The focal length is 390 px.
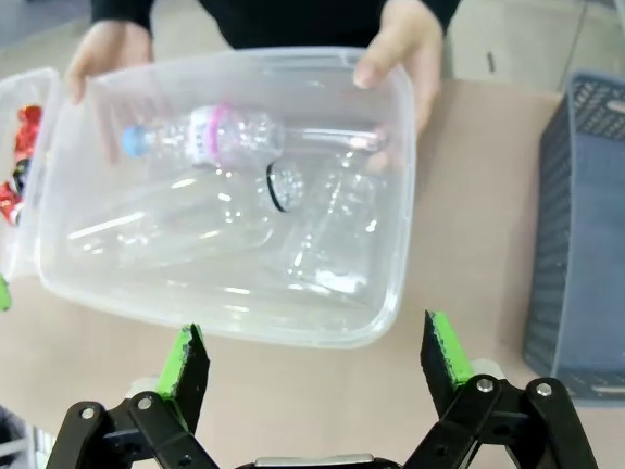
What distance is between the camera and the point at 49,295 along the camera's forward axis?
53.1 cm

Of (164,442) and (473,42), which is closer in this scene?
(164,442)

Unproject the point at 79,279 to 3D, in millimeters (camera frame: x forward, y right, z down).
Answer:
(326, -219, 43)

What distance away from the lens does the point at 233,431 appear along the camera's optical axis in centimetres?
44.0

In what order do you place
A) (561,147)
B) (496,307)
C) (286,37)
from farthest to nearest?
(286,37) → (496,307) → (561,147)

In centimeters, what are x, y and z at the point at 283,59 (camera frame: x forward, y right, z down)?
(26.6, -2.1, -12.7)

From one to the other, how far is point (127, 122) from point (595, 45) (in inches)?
71.96

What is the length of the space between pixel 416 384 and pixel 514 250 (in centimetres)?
18.4

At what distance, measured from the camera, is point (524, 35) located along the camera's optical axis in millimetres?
1335

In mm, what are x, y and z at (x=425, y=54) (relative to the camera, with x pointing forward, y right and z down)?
(297, 95, -150)

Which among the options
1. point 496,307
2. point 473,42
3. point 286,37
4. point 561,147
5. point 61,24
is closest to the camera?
point 561,147

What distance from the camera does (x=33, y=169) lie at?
1.450ft

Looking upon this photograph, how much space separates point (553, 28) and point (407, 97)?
1.642m

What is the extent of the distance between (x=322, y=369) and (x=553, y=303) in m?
0.256

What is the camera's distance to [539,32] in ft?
4.334

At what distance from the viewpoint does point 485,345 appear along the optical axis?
0.394 metres

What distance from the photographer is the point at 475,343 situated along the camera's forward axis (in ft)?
1.302

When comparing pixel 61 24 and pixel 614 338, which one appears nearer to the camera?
pixel 614 338

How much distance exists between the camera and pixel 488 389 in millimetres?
94

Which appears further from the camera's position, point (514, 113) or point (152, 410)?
point (514, 113)

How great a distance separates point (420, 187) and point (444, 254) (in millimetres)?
80

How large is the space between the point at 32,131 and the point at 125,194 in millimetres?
359

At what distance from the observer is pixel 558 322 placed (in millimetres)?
282
